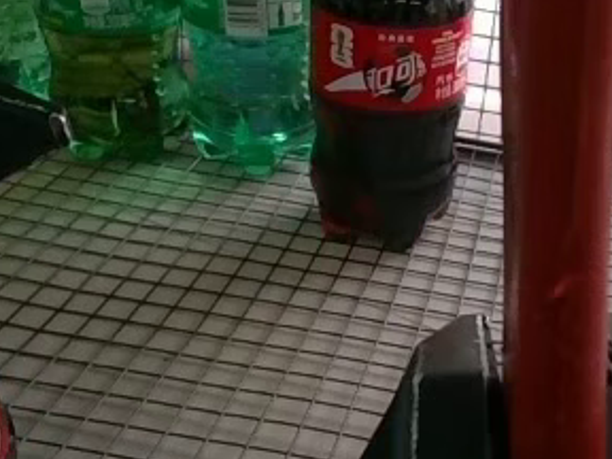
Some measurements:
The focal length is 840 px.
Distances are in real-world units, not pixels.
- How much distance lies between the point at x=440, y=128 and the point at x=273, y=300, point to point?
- 87 mm
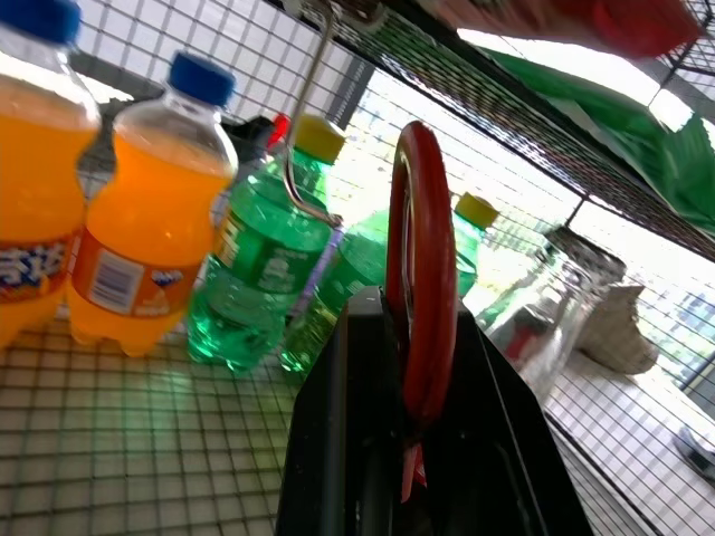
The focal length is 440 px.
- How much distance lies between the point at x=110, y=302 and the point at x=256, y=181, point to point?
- 96 mm
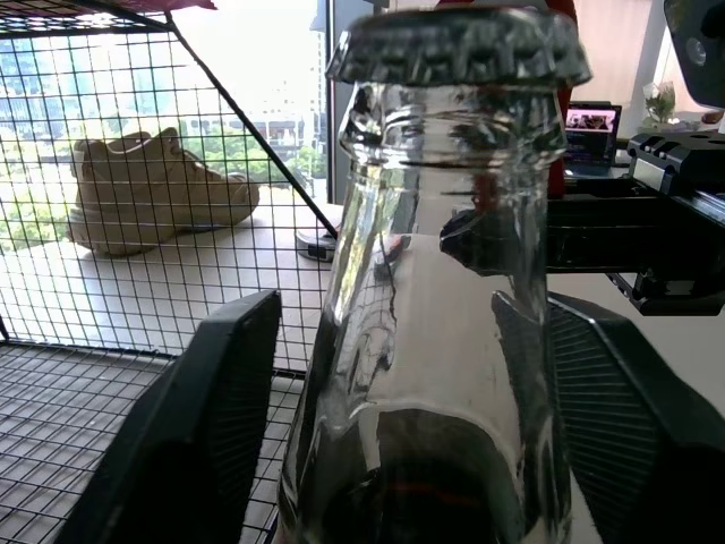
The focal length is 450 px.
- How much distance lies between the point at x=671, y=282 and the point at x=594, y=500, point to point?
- 90 mm
